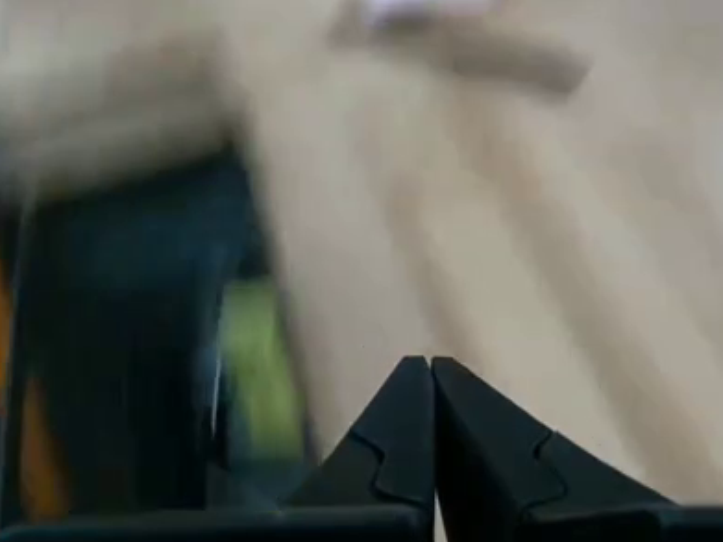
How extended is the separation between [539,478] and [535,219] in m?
0.205

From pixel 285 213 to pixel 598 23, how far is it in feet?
0.658

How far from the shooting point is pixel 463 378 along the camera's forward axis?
0.309ft

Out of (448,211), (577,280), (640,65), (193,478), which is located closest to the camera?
(193,478)

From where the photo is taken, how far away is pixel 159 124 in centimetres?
31.1

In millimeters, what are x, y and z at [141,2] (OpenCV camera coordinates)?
(-138, -168, 375)

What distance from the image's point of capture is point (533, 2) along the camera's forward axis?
33.5 cm

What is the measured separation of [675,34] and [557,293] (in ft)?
0.574

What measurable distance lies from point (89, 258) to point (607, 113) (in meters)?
0.249

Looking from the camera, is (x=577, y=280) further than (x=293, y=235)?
No

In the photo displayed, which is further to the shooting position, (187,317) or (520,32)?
(520,32)

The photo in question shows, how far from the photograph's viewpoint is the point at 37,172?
11.87 inches

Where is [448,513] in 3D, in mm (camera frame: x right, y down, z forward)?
(13, 36, 89)

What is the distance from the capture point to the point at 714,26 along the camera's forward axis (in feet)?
1.014

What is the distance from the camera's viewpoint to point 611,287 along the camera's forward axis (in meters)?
0.233

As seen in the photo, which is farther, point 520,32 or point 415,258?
point 520,32

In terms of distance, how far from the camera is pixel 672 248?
24.0cm

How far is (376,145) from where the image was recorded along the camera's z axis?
287mm

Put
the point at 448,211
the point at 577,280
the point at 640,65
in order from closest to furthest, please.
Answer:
the point at 577,280
the point at 448,211
the point at 640,65

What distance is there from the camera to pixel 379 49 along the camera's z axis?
1.069ft

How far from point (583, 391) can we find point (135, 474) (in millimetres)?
162

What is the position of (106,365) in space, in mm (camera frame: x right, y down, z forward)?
(-101, 37, 237)

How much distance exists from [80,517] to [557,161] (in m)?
0.238
